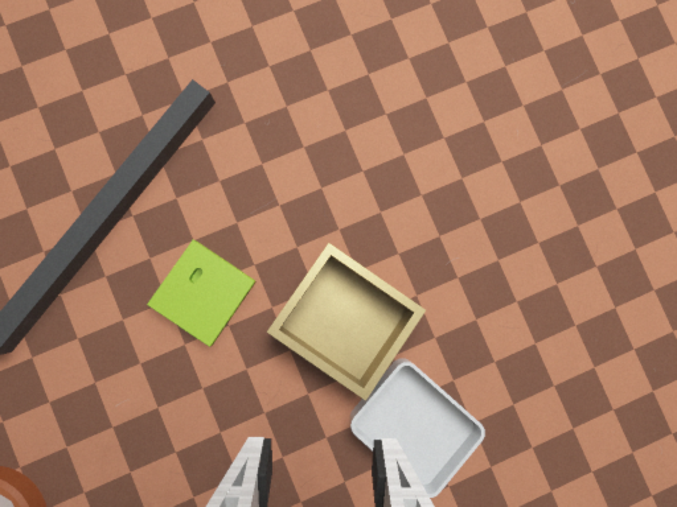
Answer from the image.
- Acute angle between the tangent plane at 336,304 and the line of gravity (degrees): 90
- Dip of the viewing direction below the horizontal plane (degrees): 85
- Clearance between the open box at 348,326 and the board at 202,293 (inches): 1.2
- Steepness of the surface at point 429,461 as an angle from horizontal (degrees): 0
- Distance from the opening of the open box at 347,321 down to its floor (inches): 1.2
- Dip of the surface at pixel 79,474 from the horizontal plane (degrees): 0
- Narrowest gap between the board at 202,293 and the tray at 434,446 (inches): 4.8
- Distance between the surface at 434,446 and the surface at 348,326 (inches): 4.7
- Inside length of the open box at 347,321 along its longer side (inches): 3.0
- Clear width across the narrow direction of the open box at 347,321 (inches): 2.6
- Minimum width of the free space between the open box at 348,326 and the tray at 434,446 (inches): 0.2
